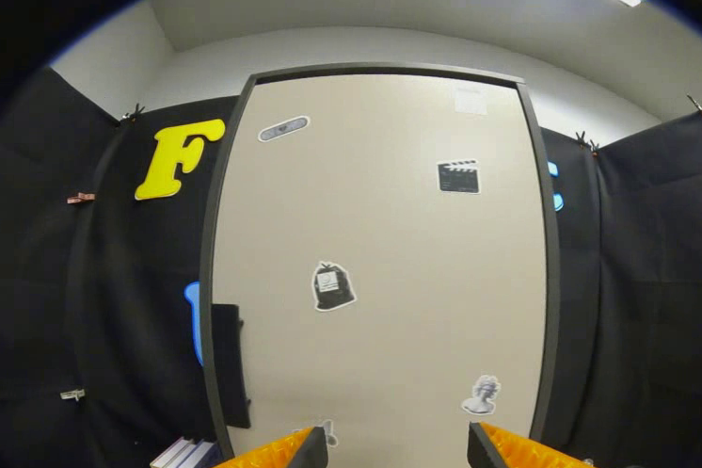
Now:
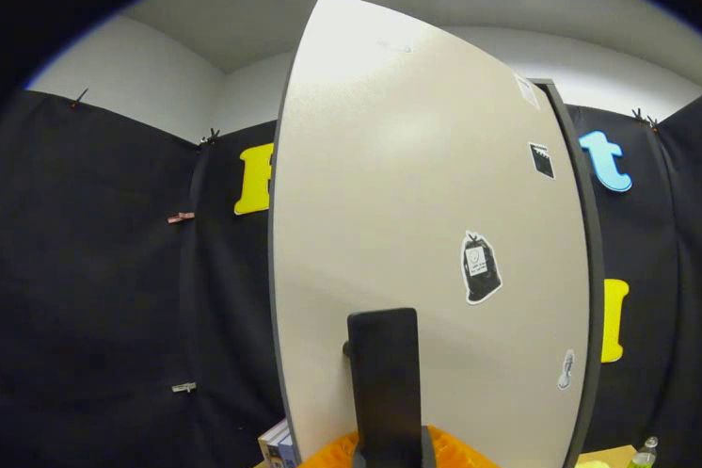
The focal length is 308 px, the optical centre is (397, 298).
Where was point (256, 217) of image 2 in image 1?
[159, 205]
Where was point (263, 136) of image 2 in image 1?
[184, 116]
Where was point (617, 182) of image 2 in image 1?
hidden
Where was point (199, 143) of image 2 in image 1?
[120, 119]
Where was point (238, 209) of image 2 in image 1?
[139, 194]
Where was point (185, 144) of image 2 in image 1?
[108, 119]
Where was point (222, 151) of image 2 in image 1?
[139, 129]
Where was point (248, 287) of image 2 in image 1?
[134, 278]
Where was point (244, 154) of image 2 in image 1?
[159, 134]
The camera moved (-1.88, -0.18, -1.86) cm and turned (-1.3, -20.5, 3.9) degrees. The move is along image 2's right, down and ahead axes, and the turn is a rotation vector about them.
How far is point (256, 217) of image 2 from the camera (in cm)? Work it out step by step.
Same point in image 1: (159, 205)
Lens distortion: too large to triangulate
Estimated depth ≈ 87.6 cm
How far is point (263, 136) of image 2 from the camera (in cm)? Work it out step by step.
Same point in image 1: (184, 116)
Lens distortion: too large to triangulate
Estimated depth ≈ 87.4 cm
